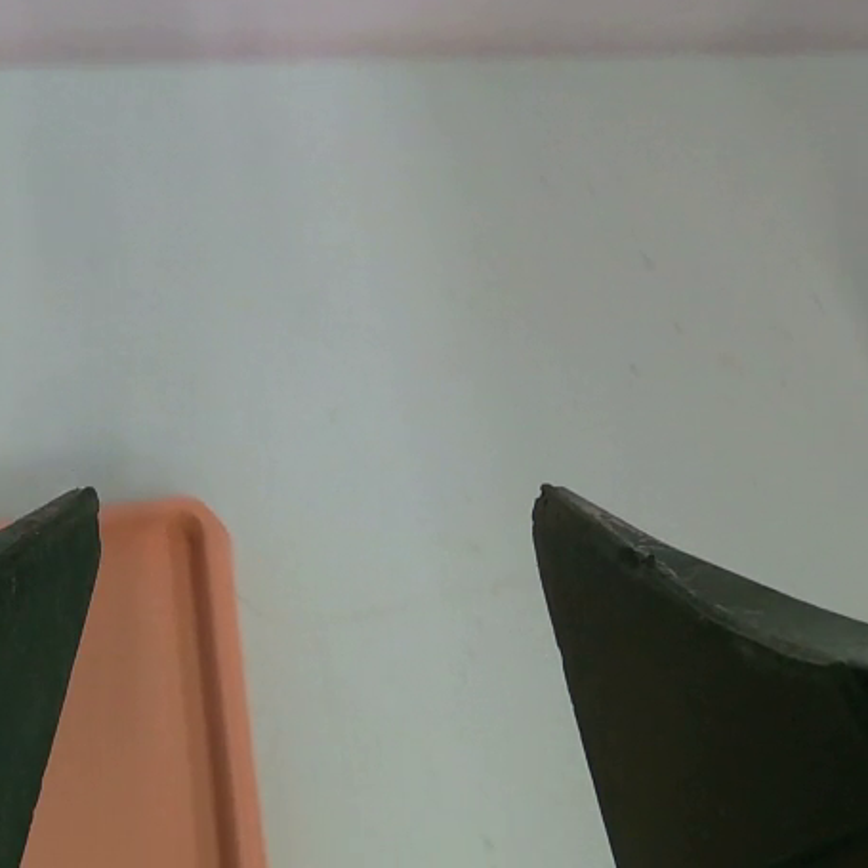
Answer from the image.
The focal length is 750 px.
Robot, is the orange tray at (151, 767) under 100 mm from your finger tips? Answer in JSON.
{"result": false}
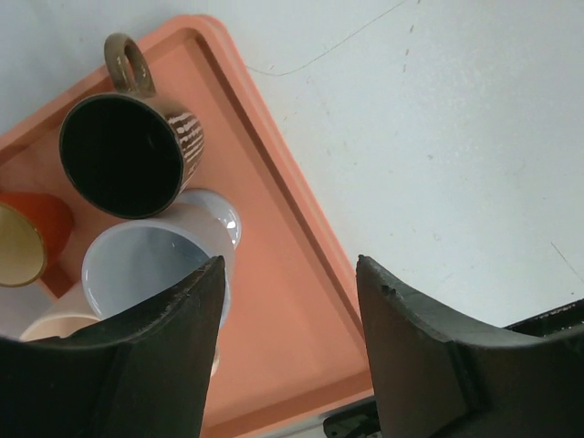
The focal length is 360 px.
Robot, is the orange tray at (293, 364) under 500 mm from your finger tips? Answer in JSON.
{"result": true}
